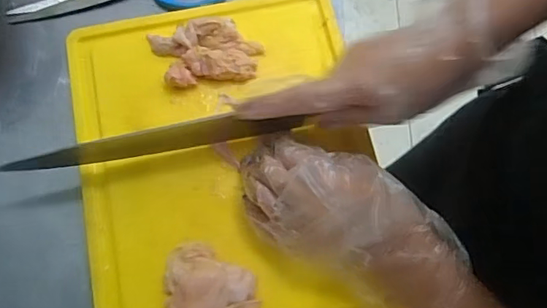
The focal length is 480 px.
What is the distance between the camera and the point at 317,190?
328 mm

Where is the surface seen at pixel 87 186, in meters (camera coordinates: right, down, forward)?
(-0.155, 0.027, 0.394)

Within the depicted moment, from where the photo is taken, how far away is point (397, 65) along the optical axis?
33.6 centimetres

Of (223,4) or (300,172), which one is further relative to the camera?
(223,4)

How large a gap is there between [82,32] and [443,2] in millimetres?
306

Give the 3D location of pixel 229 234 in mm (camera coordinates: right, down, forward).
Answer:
(-36, 65, 386)

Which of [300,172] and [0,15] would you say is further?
[0,15]

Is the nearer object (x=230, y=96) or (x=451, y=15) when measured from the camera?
(x=451, y=15)

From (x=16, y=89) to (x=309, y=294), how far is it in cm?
31.6

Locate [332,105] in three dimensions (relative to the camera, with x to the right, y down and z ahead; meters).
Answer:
(0.041, -0.034, 0.352)

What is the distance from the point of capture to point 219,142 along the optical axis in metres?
0.41

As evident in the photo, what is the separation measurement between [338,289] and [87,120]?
0.25m

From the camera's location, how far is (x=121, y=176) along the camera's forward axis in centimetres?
39.4

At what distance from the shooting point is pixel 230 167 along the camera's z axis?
40.0 cm

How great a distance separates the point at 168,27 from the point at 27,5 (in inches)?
5.52

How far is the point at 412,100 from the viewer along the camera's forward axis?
0.34m

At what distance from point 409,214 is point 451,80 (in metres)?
0.10

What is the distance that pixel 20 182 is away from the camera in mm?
398

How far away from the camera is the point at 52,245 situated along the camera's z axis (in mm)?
392

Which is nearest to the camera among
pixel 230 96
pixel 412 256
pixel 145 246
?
pixel 412 256

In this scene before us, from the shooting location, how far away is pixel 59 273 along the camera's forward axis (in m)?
0.39

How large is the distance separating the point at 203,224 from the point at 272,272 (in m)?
0.07

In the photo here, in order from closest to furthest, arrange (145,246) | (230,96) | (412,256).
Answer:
(412,256)
(145,246)
(230,96)
